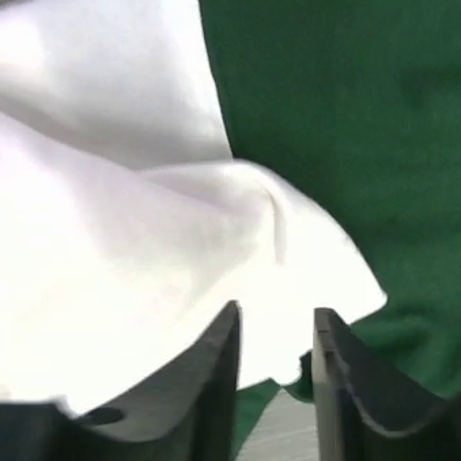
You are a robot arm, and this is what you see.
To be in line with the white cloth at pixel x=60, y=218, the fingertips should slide six centimetres to the left.
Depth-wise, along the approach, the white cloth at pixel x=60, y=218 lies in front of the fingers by two centimetres.
